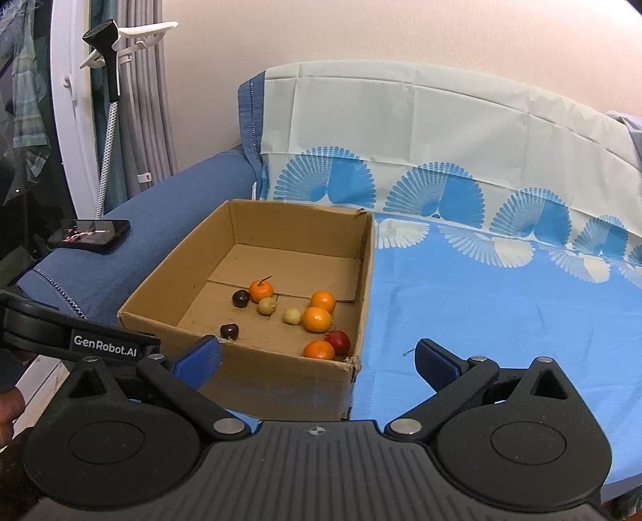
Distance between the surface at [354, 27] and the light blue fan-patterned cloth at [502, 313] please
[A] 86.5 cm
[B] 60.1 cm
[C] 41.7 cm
A

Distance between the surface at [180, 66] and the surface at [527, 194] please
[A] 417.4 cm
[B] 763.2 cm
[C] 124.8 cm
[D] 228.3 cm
C

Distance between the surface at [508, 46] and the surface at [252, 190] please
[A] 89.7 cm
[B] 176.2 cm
A

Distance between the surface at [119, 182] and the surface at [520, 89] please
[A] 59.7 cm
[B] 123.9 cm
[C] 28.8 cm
B

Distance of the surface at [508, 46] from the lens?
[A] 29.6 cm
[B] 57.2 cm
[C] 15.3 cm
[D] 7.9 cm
B

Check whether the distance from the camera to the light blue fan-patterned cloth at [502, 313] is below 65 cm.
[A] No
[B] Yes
B

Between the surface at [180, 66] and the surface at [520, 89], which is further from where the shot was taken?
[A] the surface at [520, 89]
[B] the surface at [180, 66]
B

